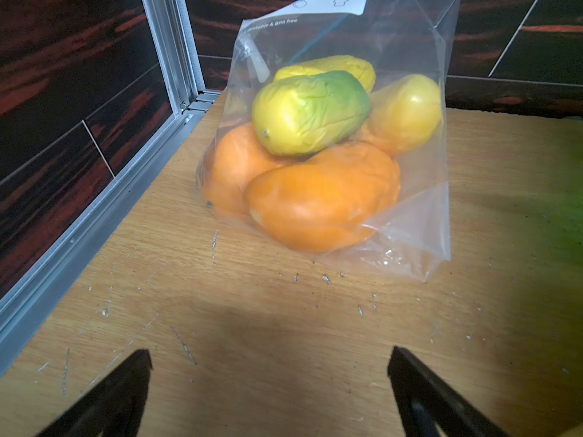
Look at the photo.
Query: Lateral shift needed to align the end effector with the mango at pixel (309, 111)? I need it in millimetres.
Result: right: 27
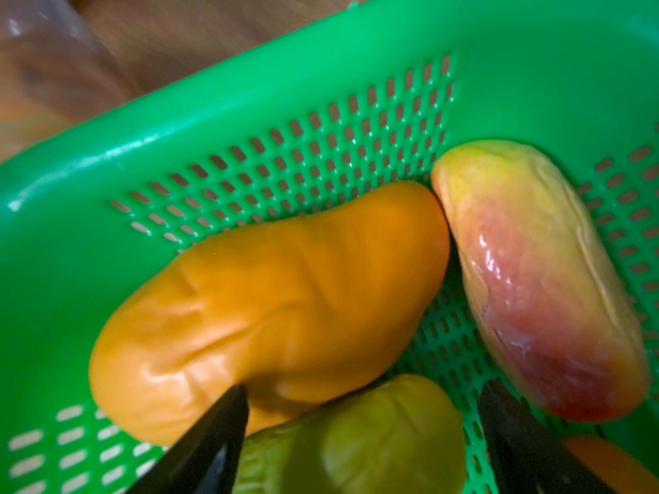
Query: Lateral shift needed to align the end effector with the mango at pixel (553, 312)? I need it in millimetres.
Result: right: 71
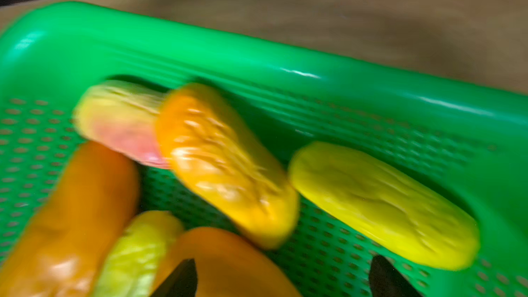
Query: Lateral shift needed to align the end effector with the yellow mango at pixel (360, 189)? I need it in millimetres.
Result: right: 49
